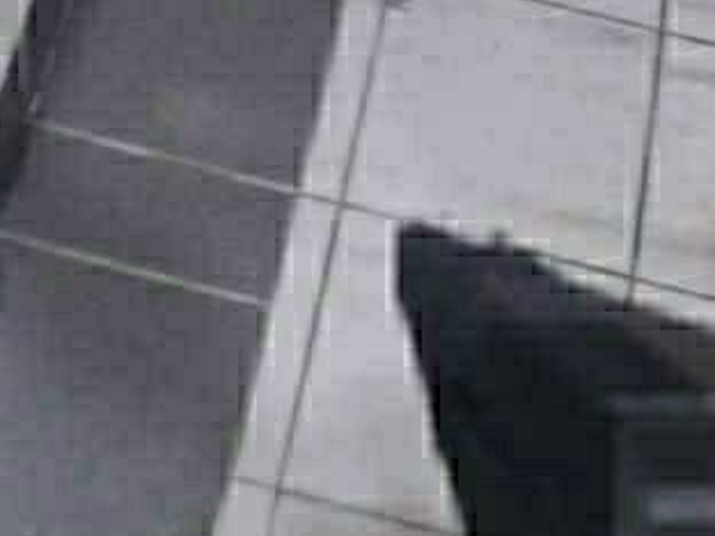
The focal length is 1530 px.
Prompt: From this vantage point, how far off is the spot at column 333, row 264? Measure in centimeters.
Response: 137.2

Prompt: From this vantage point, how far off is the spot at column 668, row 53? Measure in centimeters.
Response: 151.6

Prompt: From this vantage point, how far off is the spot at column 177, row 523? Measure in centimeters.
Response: 126.0

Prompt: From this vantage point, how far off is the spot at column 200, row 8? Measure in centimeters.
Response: 144.8

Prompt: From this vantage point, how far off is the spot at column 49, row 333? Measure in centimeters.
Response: 130.5

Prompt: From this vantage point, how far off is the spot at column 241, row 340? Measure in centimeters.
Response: 133.0

